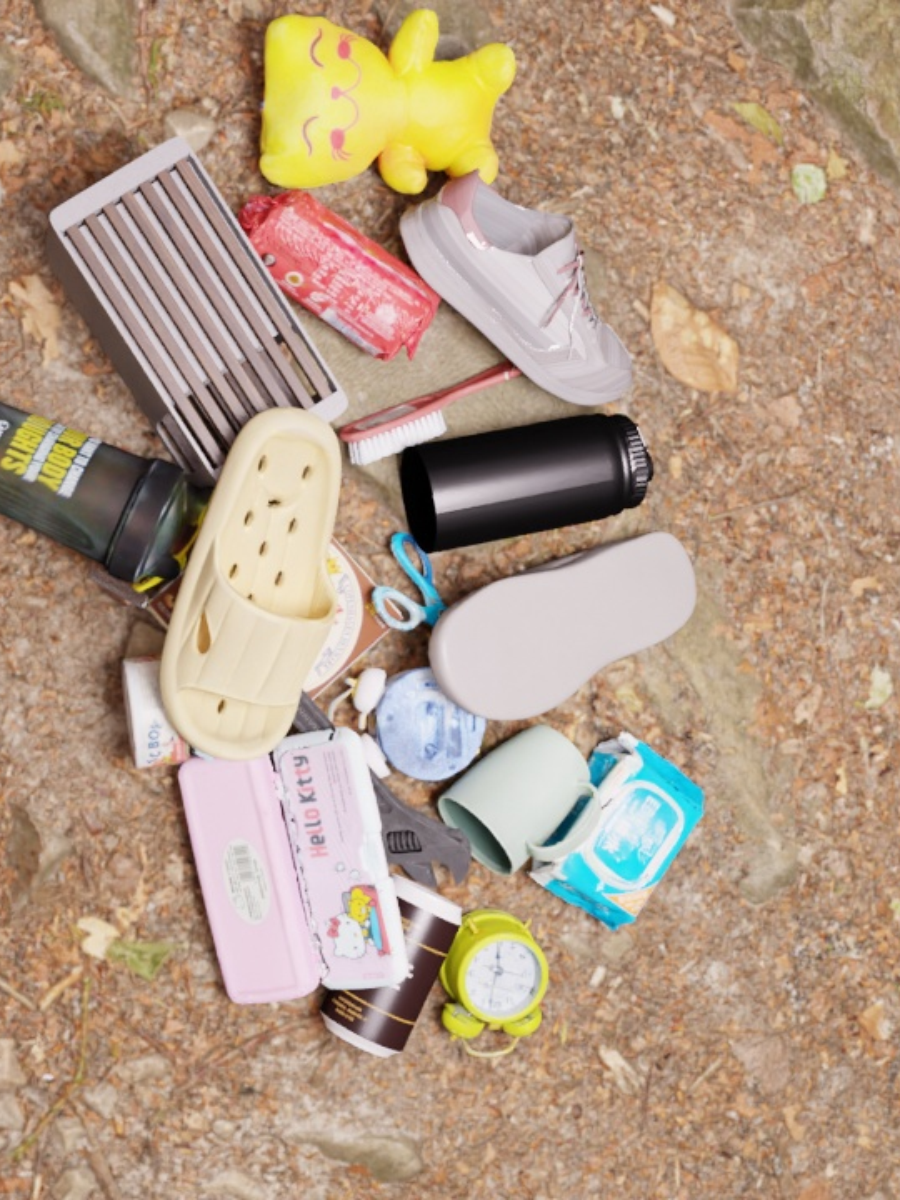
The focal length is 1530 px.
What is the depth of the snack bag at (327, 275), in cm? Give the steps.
Edge pixels: (244, 204), (423, 336)
Actual span across the view: about 17.2 cm
Apparent span = sqrt((423 - 244)^2 + (336 - 204)^2) = 222 px
Depth = focal length * actual span / apparent span = 1530 * 17.2 / 222 = 118.5 cm
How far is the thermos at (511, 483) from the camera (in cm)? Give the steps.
Edge pixels: (402, 502), (651, 458)
Actual span across the view: about 20.0 cm
Apparent span = sqrt((651 - 402)^2 + (502 - 458)^2) = 253 px
Depth = focal length * actual span / apparent span = 1530 * 20.0 / 253 = 120.9 cm
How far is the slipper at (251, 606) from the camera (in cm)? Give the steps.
Edge pixels: (322, 417), (202, 752)
Actual span across the view: about 25.1 cm
Apparent span = sqrt((322 - 202)^2 + (752 - 417)^2) = 356 px
Depth = focal length * actual span / apparent span = 1530 * 25.1 / 356 = 107.9 cm
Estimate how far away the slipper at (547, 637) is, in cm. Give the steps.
Edge pixels: (438, 684), (689, 558)
Actual span across the view: about 22.6 cm
Apparent span = sqrt((689 - 438)^2 + (684 - 558)^2) = 281 px
Depth = focal length * actual span / apparent span = 1530 * 22.6 / 281 = 123.1 cm
